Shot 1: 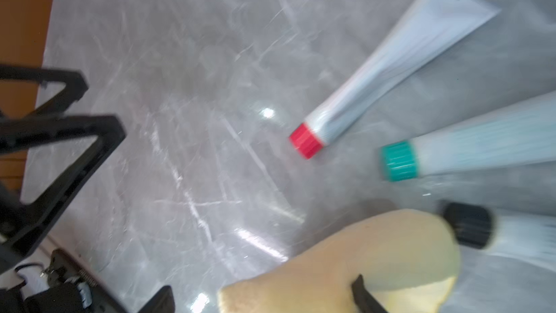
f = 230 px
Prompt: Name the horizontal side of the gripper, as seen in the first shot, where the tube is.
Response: Right.

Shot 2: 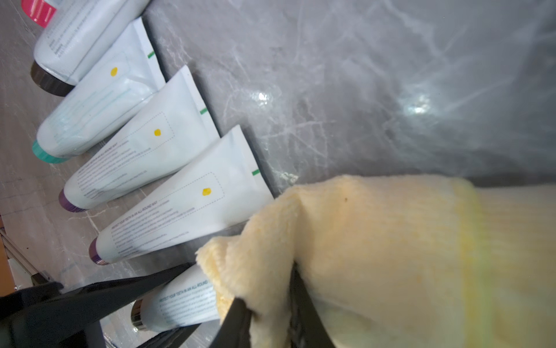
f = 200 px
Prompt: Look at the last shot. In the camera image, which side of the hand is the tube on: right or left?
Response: Left.

